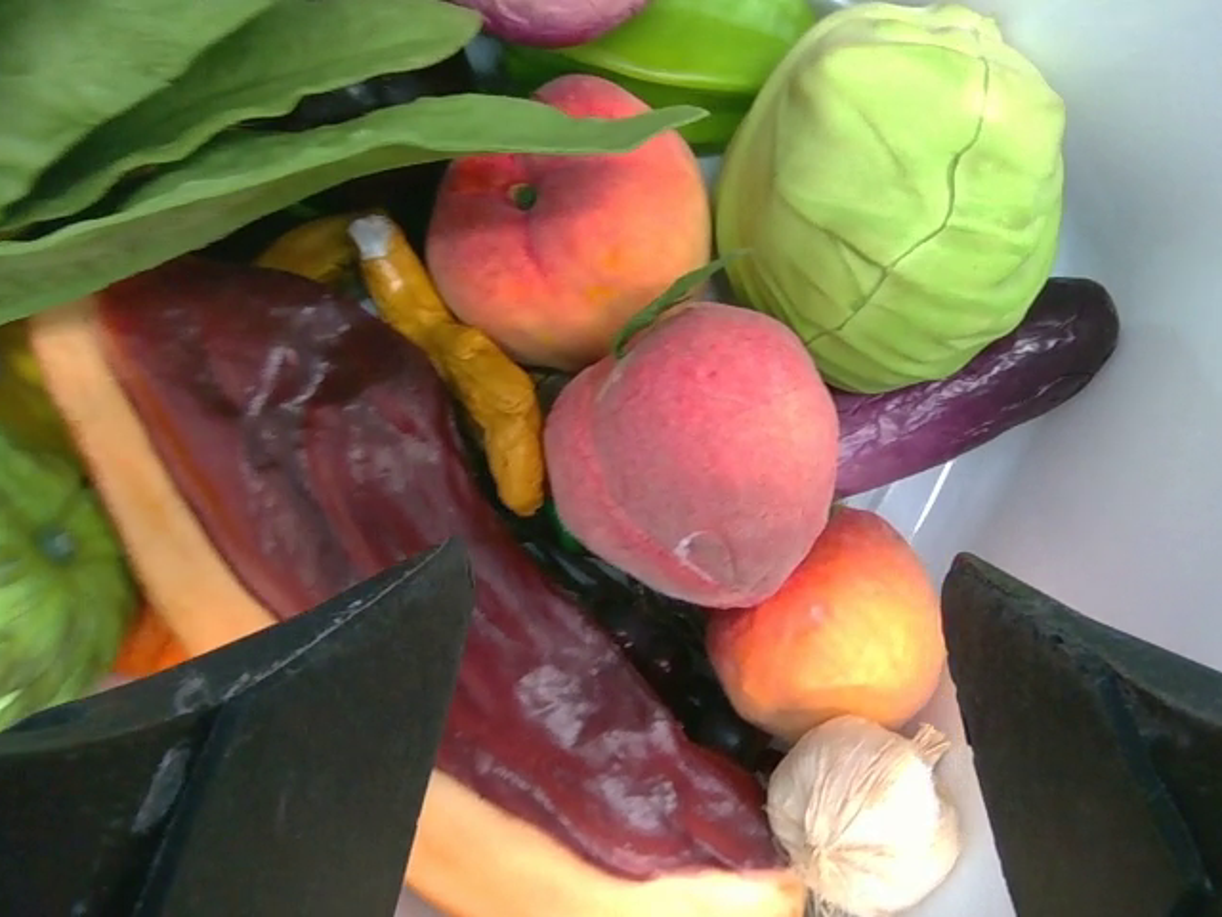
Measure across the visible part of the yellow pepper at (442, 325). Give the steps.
Physical span ~ 8.6 cm
Edges: (370, 214), (545, 485)
Span in pixels = sqrt((545 - 370)**2 + (485 - 214)**2) = 323 px
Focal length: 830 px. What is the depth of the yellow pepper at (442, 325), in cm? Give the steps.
Depth = focal length * physical span / span in pixels = 830 * 8.6 / 323 = 22.1 cm
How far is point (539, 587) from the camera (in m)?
0.209
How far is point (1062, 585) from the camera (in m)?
0.222
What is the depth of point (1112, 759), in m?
0.084
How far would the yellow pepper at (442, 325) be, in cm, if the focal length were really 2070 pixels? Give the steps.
Depth = focal length * physical span / span in pixels = 2070 * 8.6 / 323 = 55.1 cm
